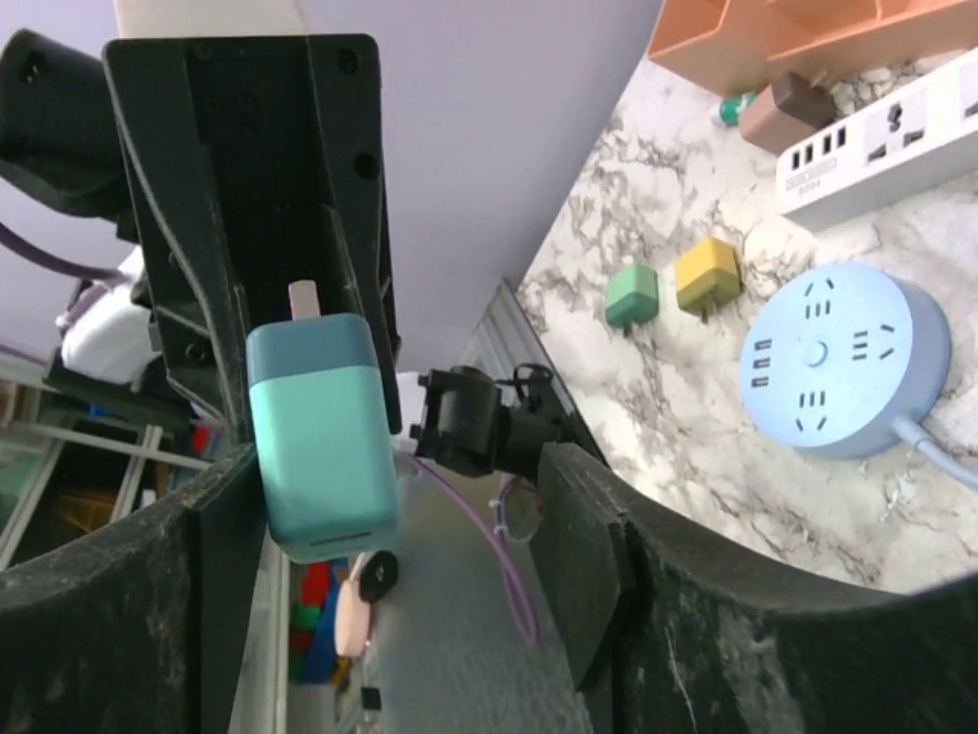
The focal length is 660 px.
Camera's view: is leftward or rightward the way to push the round socket so it ends up touching the plug? Answer: Leftward.
To carry something from the round socket over to the plug, which direction in the camera image does the arm travel, right or left? Answer: Left.
